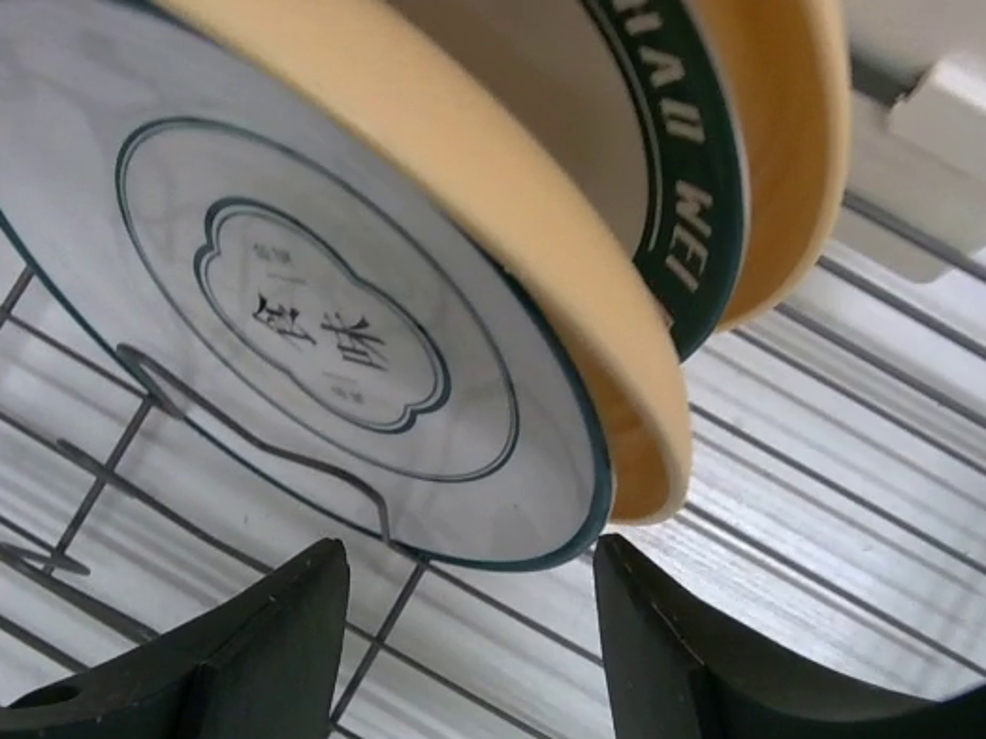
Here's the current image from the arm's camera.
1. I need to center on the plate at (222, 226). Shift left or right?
left
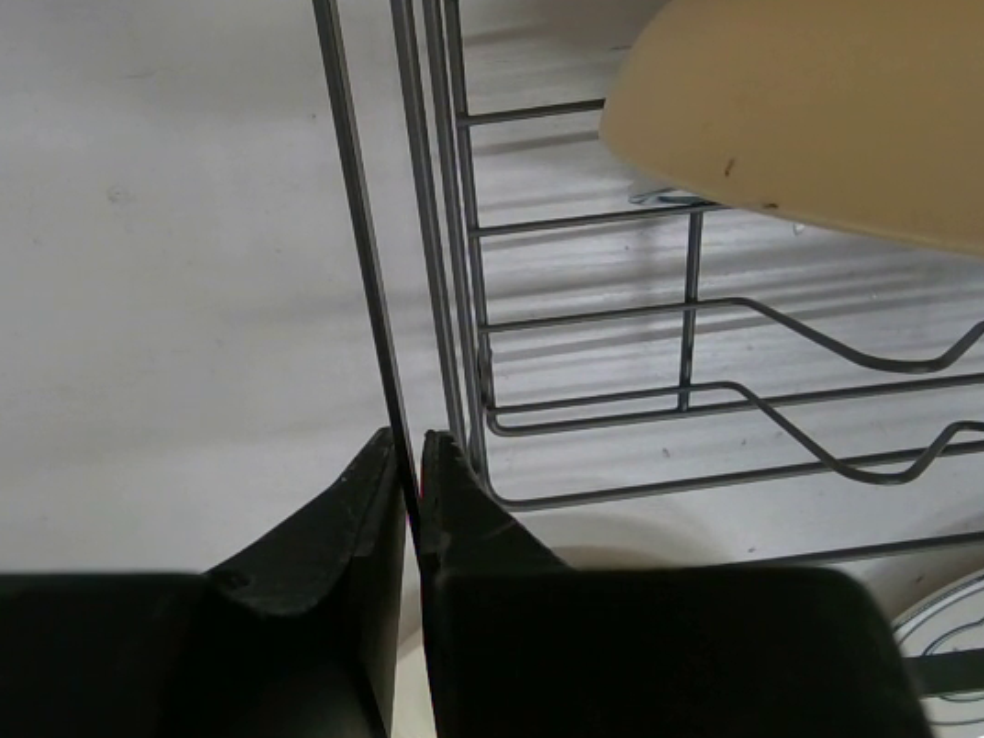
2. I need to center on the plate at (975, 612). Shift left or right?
right
